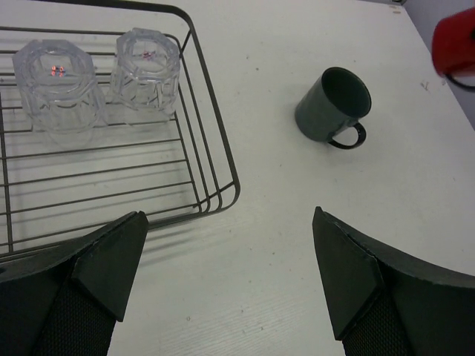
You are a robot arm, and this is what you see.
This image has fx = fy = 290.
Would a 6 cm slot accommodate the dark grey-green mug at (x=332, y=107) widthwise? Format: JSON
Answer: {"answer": false}
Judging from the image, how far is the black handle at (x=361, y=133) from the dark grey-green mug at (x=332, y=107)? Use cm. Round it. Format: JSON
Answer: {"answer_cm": 6}
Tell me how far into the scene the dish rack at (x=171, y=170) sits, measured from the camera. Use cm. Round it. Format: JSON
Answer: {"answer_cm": 38}
